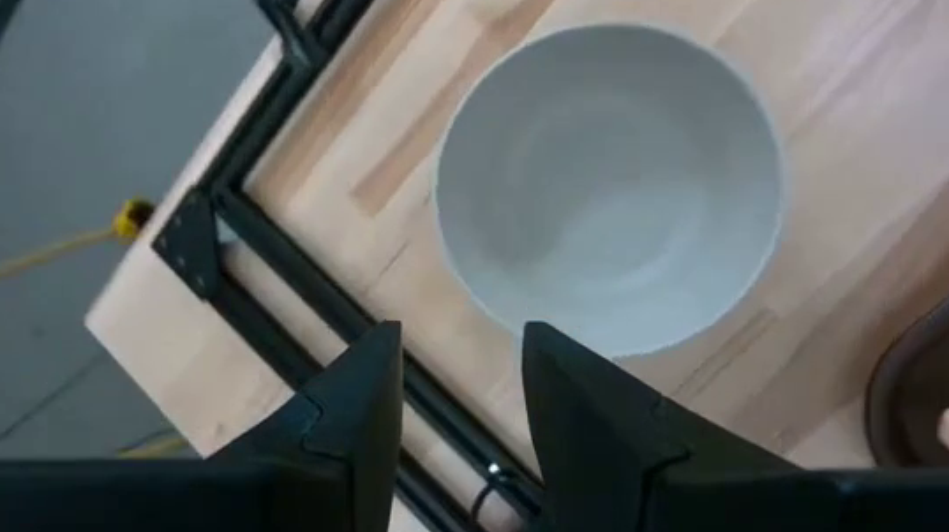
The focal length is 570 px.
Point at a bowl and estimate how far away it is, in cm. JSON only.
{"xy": [609, 187], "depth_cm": 35.2}
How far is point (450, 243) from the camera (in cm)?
32.0
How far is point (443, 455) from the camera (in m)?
0.395
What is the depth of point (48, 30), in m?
1.627
